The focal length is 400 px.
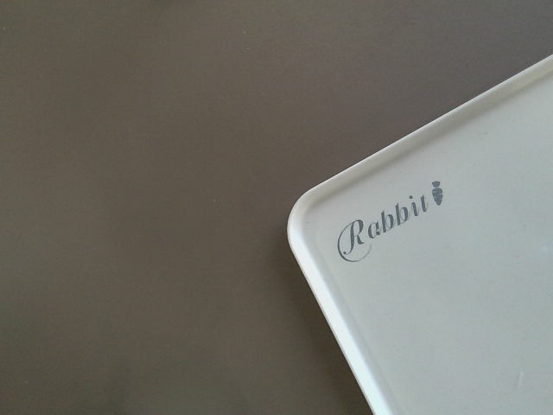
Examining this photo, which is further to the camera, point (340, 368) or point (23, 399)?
point (23, 399)

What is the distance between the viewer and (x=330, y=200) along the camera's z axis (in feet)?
1.01

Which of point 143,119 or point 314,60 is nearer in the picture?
point 314,60

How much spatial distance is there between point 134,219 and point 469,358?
0.940ft

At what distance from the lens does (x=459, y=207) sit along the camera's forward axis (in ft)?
0.93

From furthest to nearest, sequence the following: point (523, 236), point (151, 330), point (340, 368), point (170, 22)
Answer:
point (170, 22) > point (151, 330) > point (340, 368) > point (523, 236)

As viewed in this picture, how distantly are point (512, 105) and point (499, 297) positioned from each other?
0.439 feet

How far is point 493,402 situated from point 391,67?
0.811 feet

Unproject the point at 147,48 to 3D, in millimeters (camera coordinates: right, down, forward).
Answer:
(-120, -145, 367)

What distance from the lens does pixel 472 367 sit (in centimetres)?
27.1

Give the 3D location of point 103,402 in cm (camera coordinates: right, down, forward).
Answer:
(-15.2, 17.1, 34.7)

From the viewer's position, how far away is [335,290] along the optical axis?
29.9cm

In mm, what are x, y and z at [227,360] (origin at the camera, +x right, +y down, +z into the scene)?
(-40, 124, 320)

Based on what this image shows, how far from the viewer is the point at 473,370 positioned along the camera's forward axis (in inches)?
10.63

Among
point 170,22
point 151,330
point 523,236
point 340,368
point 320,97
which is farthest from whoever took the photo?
point 170,22

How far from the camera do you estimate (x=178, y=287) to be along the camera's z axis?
338 mm

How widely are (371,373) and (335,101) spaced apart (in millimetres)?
205

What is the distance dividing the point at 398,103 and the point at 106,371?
0.33 metres

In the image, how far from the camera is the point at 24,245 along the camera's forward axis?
0.39 metres

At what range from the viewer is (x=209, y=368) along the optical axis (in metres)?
0.32

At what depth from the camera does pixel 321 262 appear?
304 mm

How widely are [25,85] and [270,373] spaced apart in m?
0.37

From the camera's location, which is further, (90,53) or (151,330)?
(90,53)
